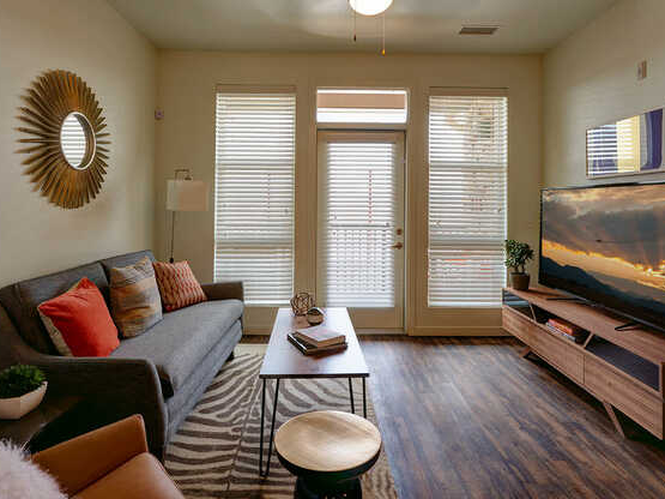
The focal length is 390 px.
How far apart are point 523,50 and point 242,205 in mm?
3206

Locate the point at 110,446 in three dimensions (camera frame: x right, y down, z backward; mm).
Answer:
(-673, 597, -1177)

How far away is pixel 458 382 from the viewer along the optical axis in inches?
115

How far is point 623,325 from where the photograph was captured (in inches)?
97.7

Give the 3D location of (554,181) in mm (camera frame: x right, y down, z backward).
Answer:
(2154, -659, -3865)

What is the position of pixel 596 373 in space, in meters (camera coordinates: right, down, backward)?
(1.59, 0.75, -2.41)

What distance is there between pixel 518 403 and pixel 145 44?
14.2 ft

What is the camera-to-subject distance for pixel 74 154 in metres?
2.62

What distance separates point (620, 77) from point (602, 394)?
2292 mm

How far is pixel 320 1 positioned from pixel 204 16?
3.29ft

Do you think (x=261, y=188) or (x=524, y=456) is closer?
(x=524, y=456)

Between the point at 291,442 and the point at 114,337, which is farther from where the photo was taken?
the point at 114,337

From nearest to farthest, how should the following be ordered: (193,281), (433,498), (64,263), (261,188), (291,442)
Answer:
(291,442) < (433,498) < (64,263) < (193,281) < (261,188)

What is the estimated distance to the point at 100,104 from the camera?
2962mm

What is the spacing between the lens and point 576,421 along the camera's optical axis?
7.80ft

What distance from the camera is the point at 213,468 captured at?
1.89 m

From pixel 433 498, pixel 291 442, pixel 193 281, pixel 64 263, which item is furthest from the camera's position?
pixel 193 281

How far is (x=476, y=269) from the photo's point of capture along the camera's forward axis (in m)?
4.11

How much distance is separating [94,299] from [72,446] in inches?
45.6

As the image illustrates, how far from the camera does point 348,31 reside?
353 centimetres

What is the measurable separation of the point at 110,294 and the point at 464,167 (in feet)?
11.1

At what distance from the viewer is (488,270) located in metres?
4.12

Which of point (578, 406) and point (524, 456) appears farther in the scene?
point (578, 406)
